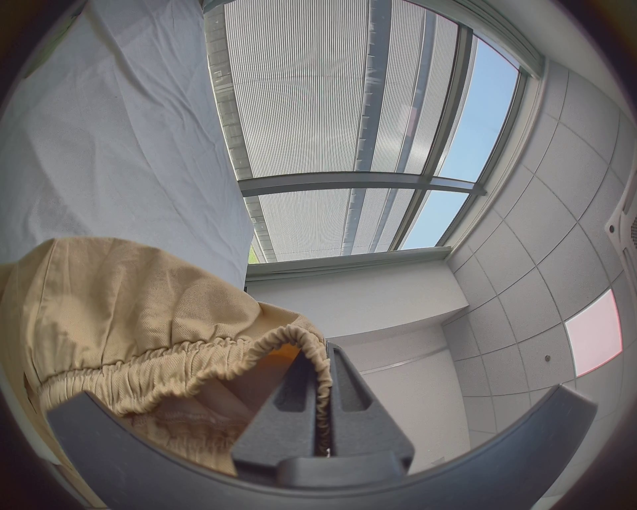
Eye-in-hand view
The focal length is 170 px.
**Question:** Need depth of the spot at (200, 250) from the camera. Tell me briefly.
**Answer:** 0.63 m.

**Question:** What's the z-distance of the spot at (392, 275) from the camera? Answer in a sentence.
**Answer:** It's 2.09 m away.

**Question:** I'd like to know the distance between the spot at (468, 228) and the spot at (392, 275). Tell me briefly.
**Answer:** 1.25 m

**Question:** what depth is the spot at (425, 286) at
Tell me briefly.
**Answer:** Estimated at 2.03 m.

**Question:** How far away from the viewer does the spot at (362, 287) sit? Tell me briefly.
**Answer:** Estimated at 1.99 m.

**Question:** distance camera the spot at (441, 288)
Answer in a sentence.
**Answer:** It's 2.03 m away.

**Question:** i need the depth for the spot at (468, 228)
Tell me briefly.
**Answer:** About 1.81 m.

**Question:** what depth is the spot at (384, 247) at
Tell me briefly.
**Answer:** Roughly 2.16 m from the viewpoint.

